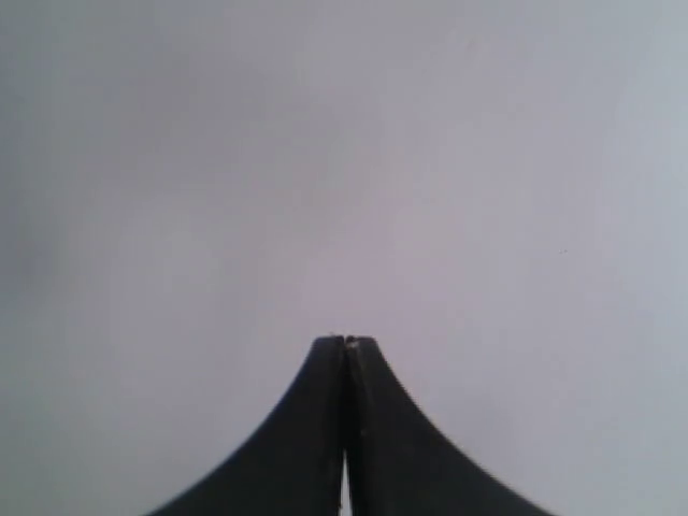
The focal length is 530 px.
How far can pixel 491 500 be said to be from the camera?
61mm

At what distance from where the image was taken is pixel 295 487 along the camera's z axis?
2.50 inches

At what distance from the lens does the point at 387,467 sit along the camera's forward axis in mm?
69

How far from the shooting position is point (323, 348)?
0.357 feet

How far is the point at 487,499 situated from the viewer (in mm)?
61

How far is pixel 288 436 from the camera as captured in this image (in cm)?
7.7

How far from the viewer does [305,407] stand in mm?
85

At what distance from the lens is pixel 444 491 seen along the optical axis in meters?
0.063
